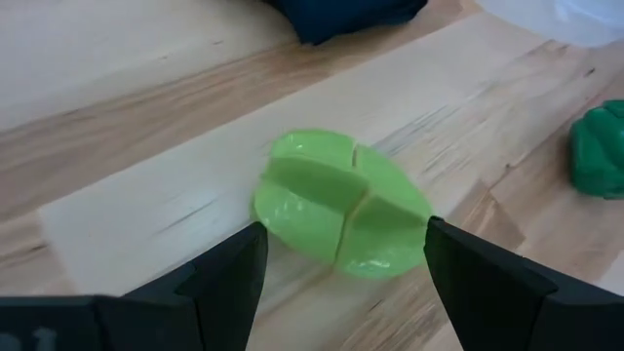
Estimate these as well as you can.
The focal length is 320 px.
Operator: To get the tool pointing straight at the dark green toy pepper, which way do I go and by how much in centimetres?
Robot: 14.9 to the right, then 2.0 up
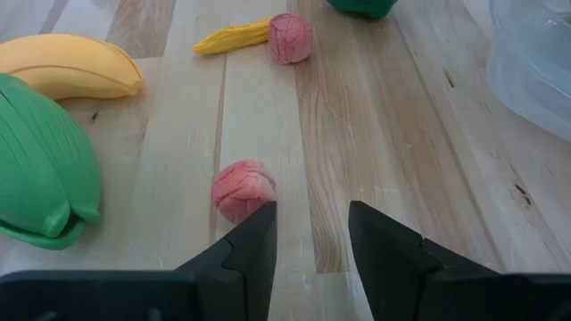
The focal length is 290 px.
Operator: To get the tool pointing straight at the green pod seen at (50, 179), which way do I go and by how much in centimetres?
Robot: 10.3 to the left, then 1.0 up
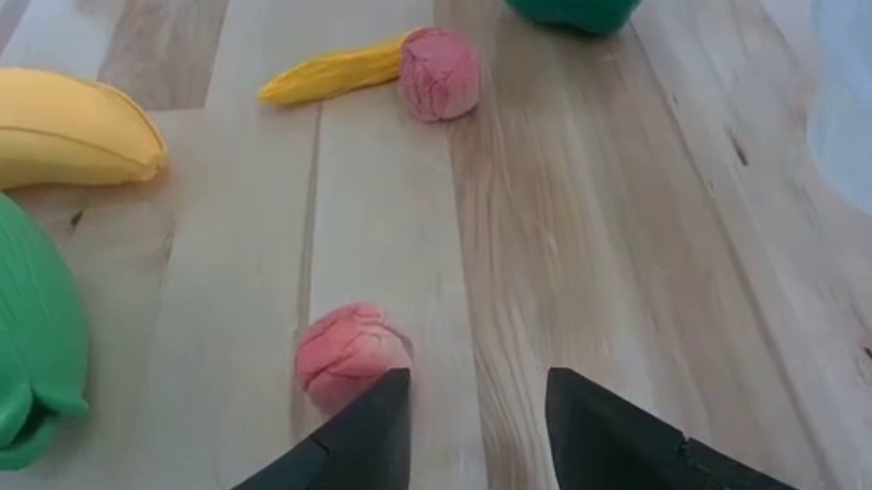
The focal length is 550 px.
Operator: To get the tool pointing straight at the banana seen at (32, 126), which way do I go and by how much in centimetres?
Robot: 12.6 to the left, then 4.6 up
